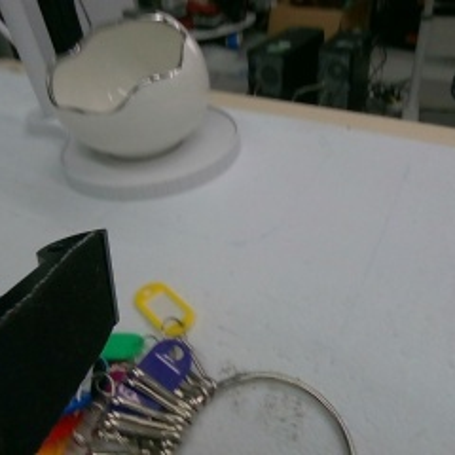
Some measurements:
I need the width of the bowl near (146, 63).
The physical width of the bowl near (146, 63) comes out to 125 millimetres.
